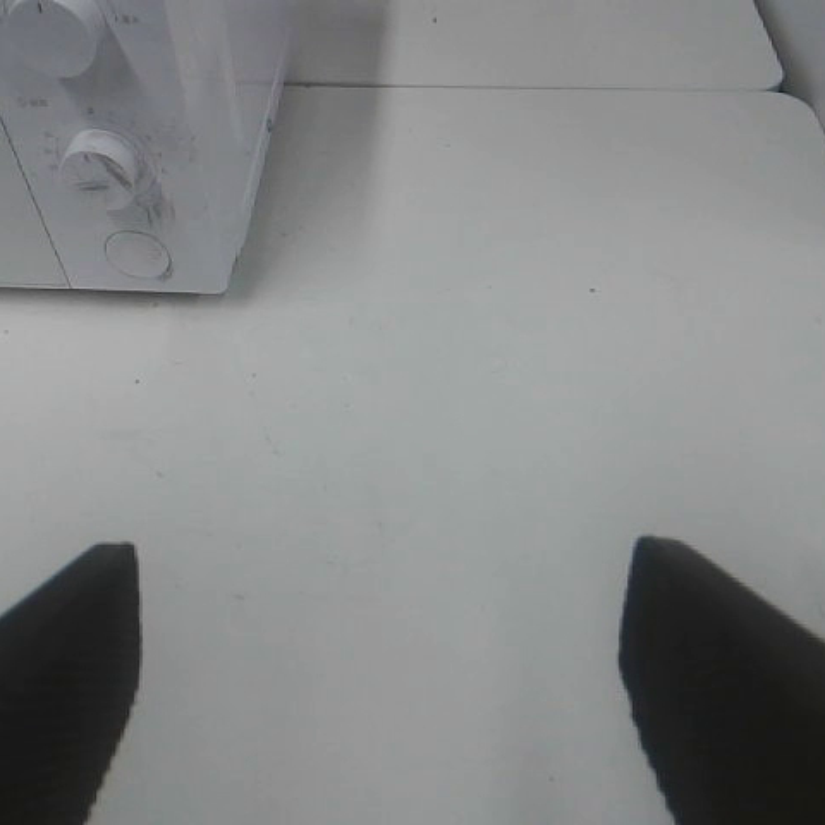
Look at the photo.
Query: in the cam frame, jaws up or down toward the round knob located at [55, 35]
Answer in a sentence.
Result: To be aimed dead at the round knob located at [55, 35], I should move in my camera view up.
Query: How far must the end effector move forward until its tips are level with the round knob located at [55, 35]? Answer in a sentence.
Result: In the pointing direction, the distance still to close between the jaws and the round knob located at [55, 35] is 29.0 cm.
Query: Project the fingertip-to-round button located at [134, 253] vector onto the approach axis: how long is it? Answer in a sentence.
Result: The remaining forward travel before the fingers are even with the round button located at [134, 253] is 37.4 cm.
